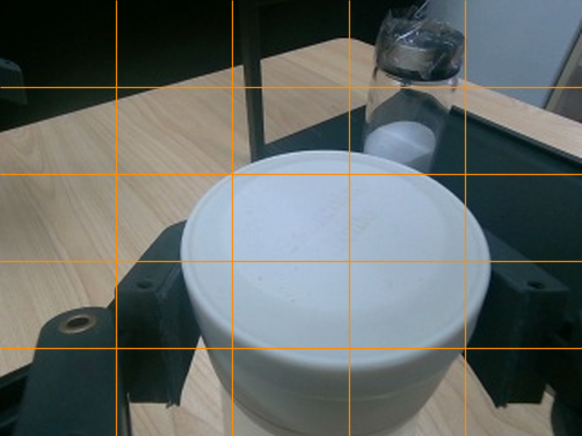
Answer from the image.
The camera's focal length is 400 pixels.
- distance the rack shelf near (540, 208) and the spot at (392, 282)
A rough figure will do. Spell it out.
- thirteen inches
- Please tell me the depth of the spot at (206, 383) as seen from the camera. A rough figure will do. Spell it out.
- nine inches
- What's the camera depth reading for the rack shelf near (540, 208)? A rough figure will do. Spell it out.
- thirteen inches
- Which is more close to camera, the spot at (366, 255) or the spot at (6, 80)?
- the spot at (366, 255)
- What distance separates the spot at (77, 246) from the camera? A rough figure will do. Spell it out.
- thirteen inches
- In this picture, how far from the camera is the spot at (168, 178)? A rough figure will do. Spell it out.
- fifteen inches
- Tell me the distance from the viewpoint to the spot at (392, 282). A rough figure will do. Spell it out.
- three inches
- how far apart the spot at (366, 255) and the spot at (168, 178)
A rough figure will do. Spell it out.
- fourteen inches
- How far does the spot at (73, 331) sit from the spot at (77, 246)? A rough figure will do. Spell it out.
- twelve inches
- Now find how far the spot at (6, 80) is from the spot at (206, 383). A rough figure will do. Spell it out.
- ten inches
